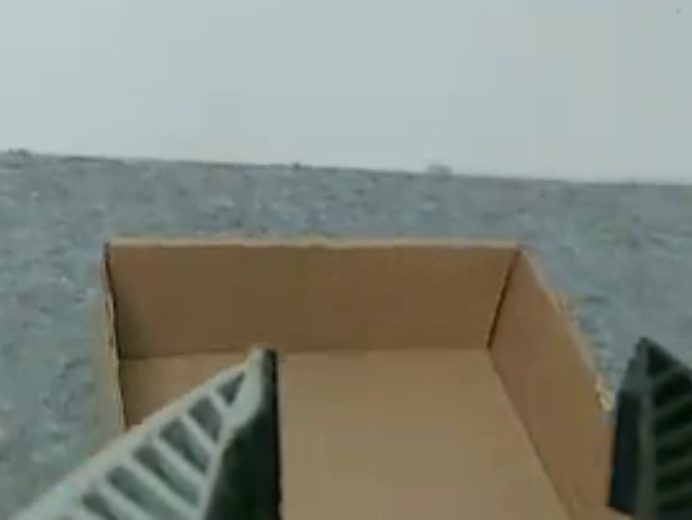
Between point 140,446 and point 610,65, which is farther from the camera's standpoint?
point 610,65

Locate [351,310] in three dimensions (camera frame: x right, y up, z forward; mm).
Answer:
(2, -20, 469)

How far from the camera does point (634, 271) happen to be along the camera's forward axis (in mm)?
560

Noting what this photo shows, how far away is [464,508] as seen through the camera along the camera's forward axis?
0.42m

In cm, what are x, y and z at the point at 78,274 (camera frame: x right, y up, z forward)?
(-11.3, -0.6, 50.0)

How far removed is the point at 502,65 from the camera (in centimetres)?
56.9

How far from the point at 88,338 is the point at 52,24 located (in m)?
0.15

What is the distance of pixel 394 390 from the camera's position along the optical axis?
18.28 inches

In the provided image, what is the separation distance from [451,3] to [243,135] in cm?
12.3

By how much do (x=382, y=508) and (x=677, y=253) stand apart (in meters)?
0.24

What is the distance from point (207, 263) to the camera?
1.449 feet

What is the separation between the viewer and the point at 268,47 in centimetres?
54.9

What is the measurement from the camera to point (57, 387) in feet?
1.46

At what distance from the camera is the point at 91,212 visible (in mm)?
533

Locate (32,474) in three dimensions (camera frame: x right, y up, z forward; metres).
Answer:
(-0.106, -0.073, 0.406)

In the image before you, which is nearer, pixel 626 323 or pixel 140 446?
pixel 140 446

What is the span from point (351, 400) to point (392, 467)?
35mm

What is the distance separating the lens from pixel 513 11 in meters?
0.55

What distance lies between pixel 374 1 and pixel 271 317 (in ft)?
0.56

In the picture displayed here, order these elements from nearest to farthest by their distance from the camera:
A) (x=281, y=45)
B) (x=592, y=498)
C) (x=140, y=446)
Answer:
1. (x=140, y=446)
2. (x=592, y=498)
3. (x=281, y=45)

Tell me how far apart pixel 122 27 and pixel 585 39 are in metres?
0.22

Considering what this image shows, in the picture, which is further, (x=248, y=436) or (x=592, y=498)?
(x=592, y=498)

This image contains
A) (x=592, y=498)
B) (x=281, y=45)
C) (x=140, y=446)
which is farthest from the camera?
(x=281, y=45)
